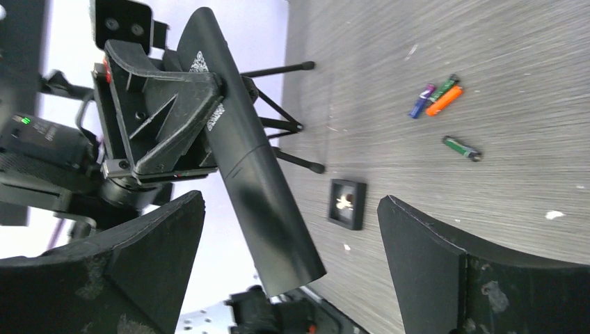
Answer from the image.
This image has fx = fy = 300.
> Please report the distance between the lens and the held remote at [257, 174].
13.5 centimeters.
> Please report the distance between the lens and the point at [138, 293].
8.8 centimeters.
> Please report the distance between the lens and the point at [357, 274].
44.1 centimeters.
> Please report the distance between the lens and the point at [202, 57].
15.7 centimeters.
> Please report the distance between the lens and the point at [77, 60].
61.5 centimeters.
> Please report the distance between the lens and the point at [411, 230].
10.8 centimeters.
